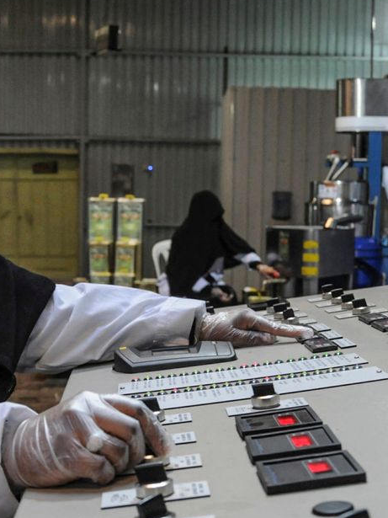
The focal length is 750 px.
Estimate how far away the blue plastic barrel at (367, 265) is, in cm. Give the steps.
Edges: (368, 236), (367, 287)
Actual span ≈ 33.2 cm
Apparent span = sqrt((368 - 367)^2 + (287 - 236)^2) = 51 px
Distance = focal length * actual span / apparent span = 750 * 33.2 / 51 = 488.2 cm
